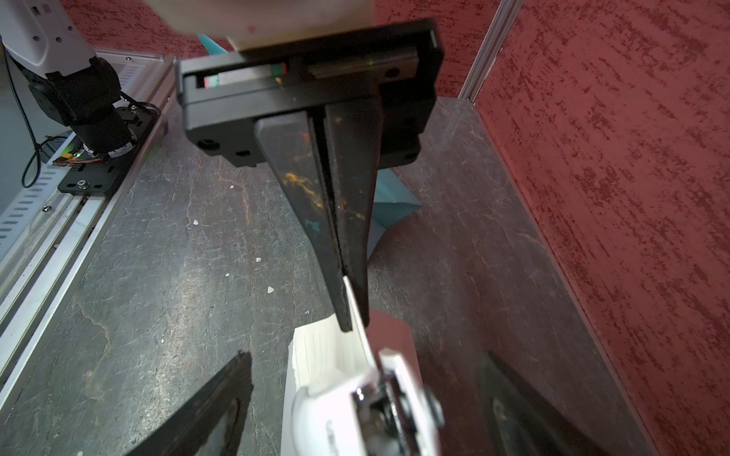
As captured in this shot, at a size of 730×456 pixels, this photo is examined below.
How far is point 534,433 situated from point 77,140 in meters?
0.638

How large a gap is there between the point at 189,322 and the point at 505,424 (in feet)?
1.168

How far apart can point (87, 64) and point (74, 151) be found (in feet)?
0.478

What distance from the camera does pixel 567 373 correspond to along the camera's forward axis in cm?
34.9

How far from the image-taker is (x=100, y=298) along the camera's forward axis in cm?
31.8

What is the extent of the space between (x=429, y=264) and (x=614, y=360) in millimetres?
294

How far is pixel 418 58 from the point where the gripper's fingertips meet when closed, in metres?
0.114

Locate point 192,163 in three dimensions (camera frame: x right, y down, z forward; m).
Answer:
(-0.298, -0.100, 0.456)

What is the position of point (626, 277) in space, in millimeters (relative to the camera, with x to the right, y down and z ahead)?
(378, 72, 364)

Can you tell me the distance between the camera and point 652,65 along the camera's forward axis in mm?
337

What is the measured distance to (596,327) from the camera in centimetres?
40.2

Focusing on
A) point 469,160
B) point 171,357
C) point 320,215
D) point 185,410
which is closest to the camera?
point 185,410

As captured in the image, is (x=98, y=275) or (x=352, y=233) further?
(x=98, y=275)

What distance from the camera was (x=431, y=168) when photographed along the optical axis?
0.540m

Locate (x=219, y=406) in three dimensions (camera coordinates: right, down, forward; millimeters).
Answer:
(-41, 49, 74)

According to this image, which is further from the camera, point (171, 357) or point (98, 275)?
point (98, 275)

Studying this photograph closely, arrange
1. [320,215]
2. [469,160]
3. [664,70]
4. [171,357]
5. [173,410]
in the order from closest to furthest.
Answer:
[320,215] < [173,410] < [171,357] < [664,70] < [469,160]

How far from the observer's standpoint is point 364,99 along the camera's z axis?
92mm

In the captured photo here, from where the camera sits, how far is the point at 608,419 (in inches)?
12.81

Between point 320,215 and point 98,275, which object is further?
point 98,275

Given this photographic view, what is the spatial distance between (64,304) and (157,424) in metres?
0.186

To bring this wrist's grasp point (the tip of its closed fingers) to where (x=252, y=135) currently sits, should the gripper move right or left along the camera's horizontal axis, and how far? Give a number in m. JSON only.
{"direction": "left", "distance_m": 0.043}

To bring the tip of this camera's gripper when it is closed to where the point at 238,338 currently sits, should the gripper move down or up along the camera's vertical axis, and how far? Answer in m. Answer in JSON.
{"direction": "down", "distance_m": 0.082}

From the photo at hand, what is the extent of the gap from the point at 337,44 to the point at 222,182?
415 millimetres

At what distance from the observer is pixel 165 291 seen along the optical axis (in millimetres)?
334

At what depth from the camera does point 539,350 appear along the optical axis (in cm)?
36.1

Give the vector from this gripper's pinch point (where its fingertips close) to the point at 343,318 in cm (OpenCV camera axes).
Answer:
(-0.7, -1.6, 0.4)
